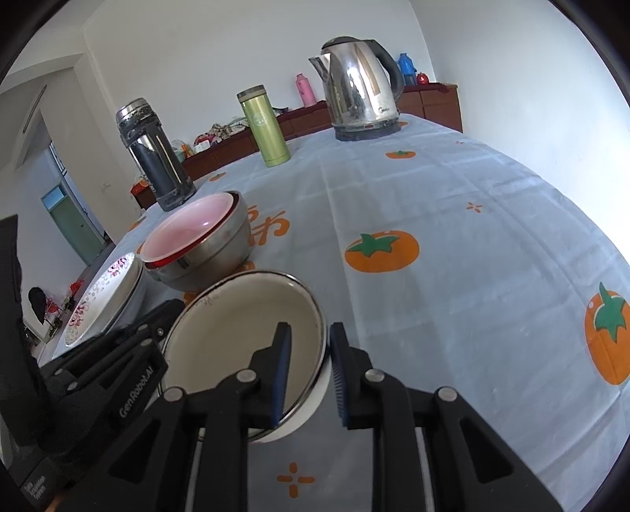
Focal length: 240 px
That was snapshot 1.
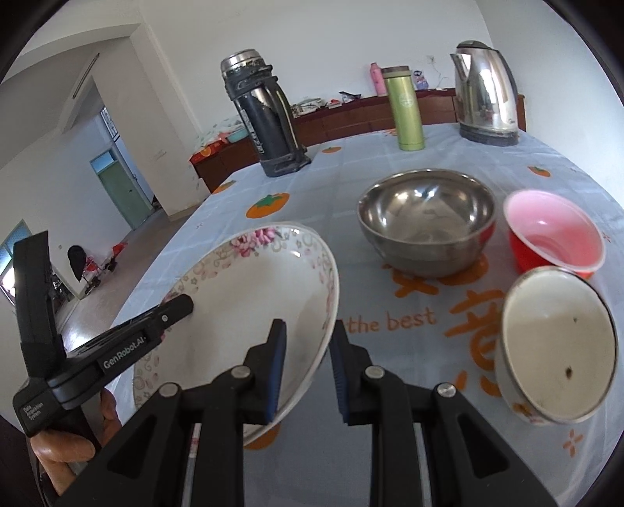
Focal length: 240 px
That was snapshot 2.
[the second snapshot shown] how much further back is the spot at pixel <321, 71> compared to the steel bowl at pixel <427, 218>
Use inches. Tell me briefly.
63.2in behind.
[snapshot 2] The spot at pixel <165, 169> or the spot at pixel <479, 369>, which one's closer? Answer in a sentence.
The spot at pixel <479, 369> sits closer.
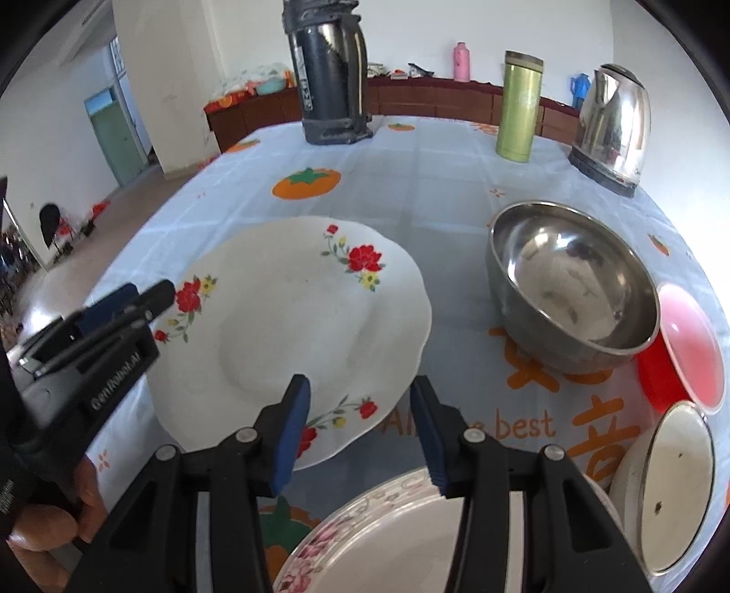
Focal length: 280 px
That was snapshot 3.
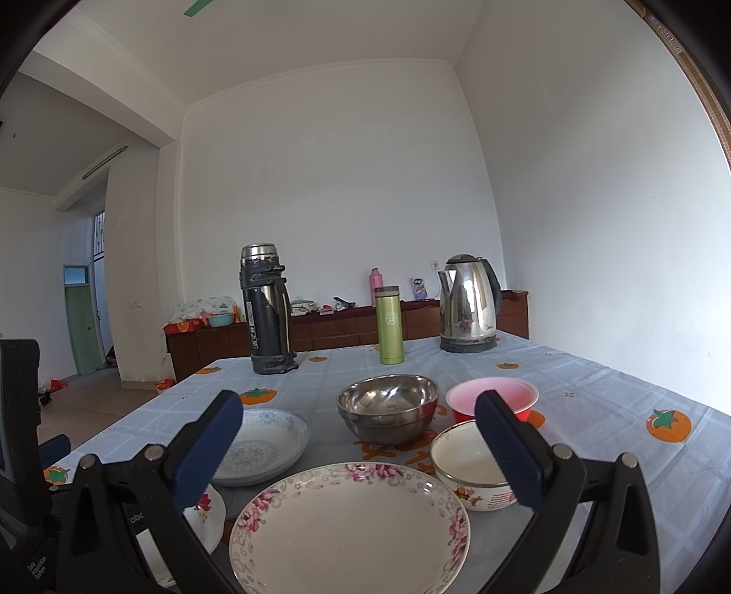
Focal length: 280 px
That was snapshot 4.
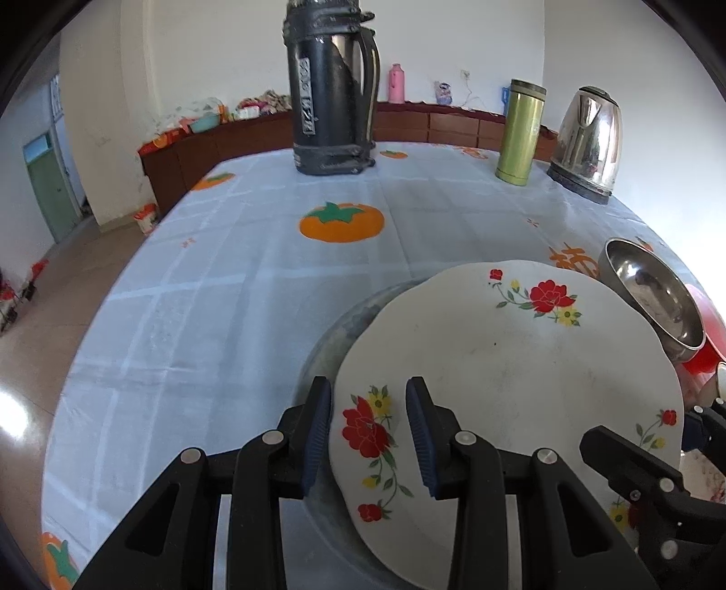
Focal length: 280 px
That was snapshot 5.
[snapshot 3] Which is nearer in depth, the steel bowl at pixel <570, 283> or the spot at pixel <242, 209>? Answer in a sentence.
The steel bowl at pixel <570, 283> is nearer the lens.
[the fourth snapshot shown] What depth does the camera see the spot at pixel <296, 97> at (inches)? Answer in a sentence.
Its depth is about 101.9in.
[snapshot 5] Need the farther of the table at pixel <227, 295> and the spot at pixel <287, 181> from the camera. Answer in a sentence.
The farther one is the spot at pixel <287, 181>.
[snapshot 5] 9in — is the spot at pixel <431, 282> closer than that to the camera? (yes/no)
yes
